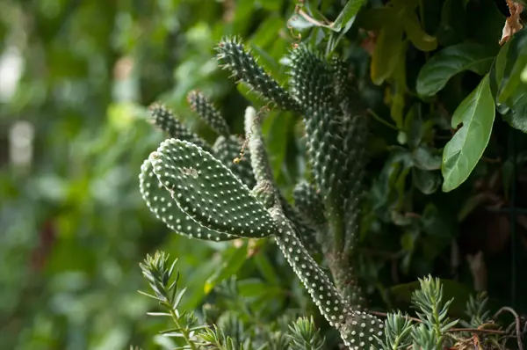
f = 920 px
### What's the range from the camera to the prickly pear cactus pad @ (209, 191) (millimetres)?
Approx. 593 mm.

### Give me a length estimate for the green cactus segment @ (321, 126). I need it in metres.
Approx. 0.125 m.

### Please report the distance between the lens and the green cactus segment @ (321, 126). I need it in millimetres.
Approx. 654 mm.

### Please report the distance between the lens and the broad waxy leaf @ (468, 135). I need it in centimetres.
Approx. 58.6 cm.

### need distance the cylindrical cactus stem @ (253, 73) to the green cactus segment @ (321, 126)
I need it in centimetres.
Approx. 6.3 cm.

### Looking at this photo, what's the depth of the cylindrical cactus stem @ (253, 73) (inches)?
Approx. 25.1 in.

